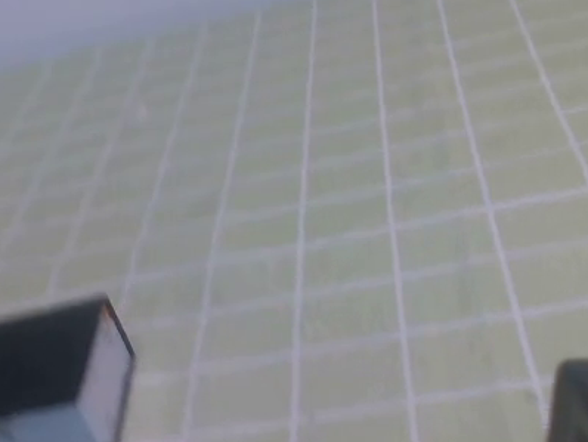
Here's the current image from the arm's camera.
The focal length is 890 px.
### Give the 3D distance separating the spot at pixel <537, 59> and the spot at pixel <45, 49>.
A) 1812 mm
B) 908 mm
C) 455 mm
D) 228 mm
C)

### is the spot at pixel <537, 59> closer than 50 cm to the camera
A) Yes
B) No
B)

